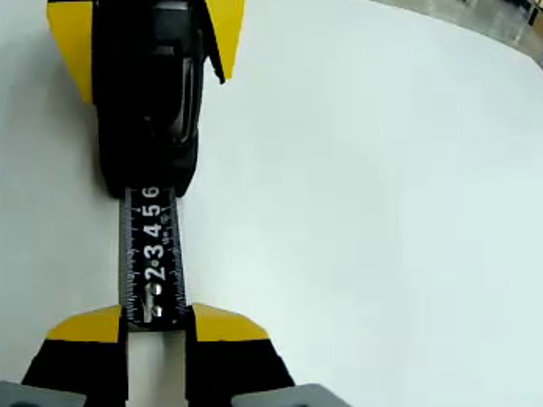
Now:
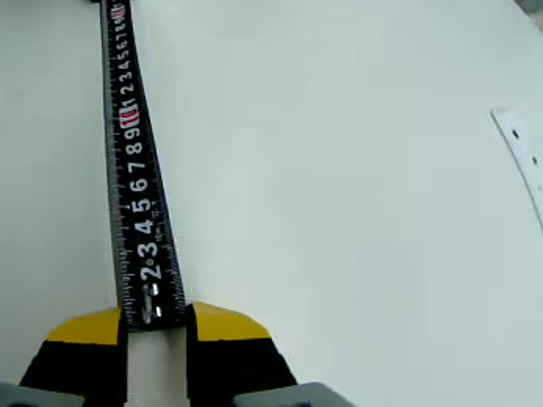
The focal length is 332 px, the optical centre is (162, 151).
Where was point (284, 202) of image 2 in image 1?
out of view
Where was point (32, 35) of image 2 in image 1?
[12, 239]
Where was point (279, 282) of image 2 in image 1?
out of view
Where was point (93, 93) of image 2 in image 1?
hidden
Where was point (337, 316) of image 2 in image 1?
out of view
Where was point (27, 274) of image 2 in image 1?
out of view
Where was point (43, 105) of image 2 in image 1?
hidden
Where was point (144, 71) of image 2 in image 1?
hidden
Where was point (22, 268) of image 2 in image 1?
out of view
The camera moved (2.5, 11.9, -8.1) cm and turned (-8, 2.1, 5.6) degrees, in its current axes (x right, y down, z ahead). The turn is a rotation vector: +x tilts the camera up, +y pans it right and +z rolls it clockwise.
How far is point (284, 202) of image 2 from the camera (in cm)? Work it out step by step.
In image 1: out of view, so can't triangulate
Depth by eye ~ 15.4 cm
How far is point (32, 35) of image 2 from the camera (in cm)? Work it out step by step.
In image 1: (12, 239)
Lens distortion: too large to triangulate
Depth by eye ~ 23.1 cm
